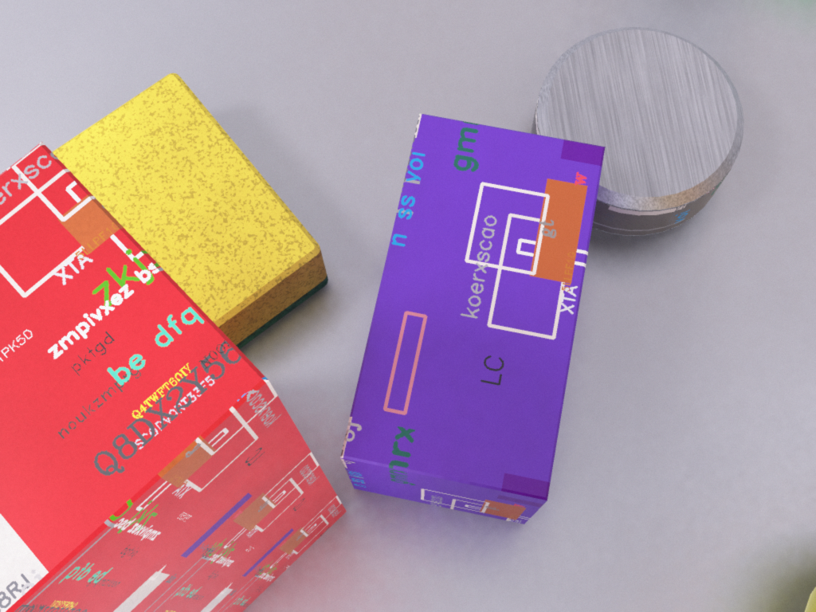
[request] How far away from the viewer does the box @ column 475, row 320 sit? Don't use digits.
[reply] thirty-four centimetres
[request] How far from the camera would you say pixel column 613, row 147 is? Don't use digits.
[reply] forty centimetres
[request] does the camera sit more than 20 centimetres from the sponge @ column 198, row 208
[reply] yes
[request] Distance of the can @ column 645, row 124 from the lens? Don't use digits.
[reply] forty-one centimetres
